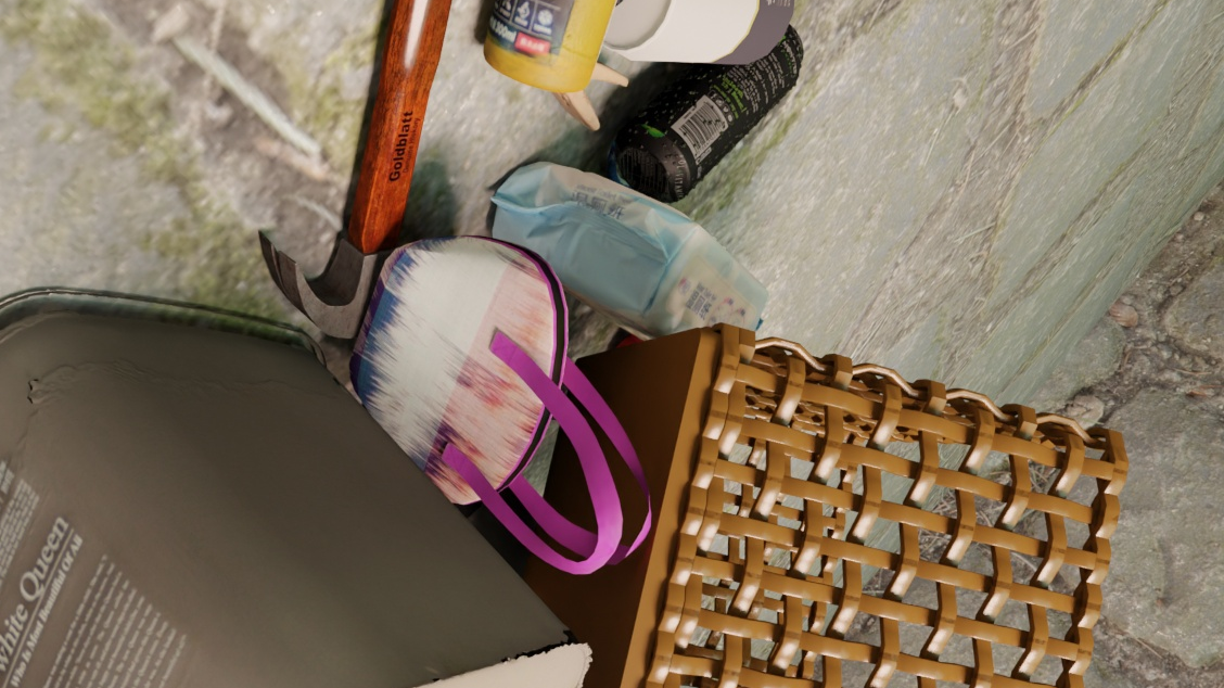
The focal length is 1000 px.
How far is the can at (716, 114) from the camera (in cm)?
58.3
